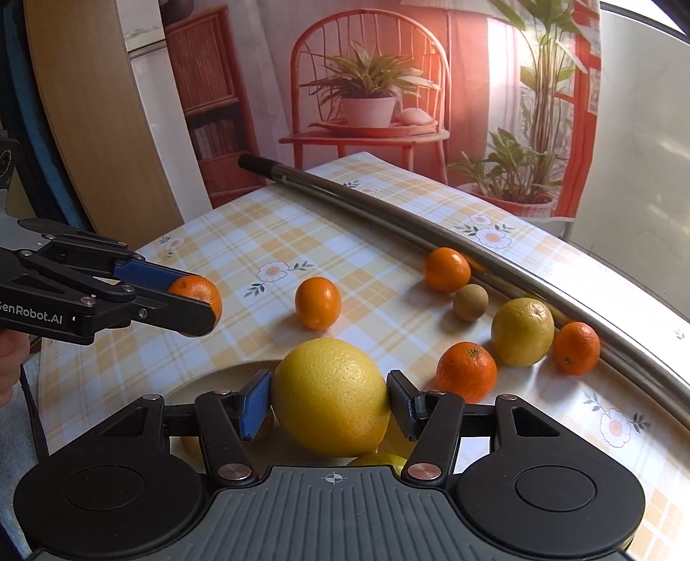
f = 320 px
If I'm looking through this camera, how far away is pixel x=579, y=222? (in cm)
The depth is 90.2 centimetres.
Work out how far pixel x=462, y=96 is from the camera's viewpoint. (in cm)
I'd say 66.1 centimetres.
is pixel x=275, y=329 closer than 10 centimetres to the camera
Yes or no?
no
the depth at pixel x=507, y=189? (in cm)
I'd say 81.5 centimetres.
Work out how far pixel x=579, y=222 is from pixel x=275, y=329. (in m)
About 1.206 metres, straight-line.
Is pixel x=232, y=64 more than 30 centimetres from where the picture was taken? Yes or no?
yes
